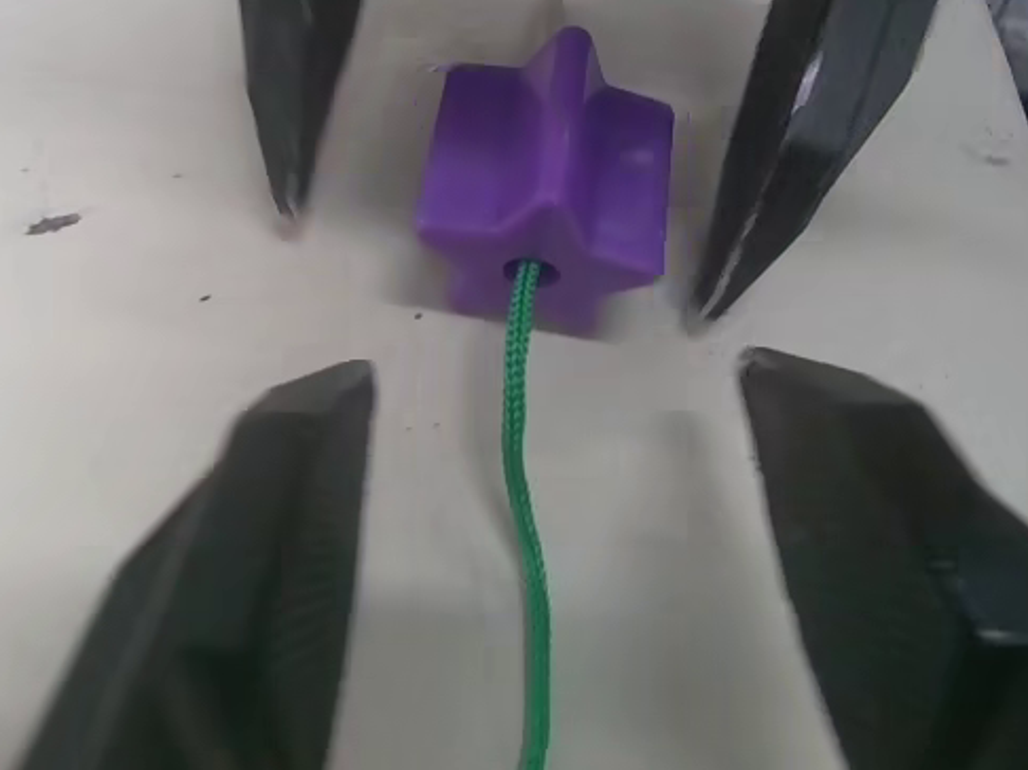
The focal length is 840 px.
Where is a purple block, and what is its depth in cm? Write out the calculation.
Pixel: (548, 159)
Edges: (429, 168), (667, 186)
Apparent size = sqrt((667 - 429)^2 + (186 - 168)^2) = 239 px
Actual size: about 2.9 cm
Distance = focal length * actual size / apparent size = 840 * 2.9 / 239 = 10.2 cm
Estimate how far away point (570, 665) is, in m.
0.10
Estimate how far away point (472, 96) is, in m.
0.11
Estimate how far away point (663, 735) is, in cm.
9.2
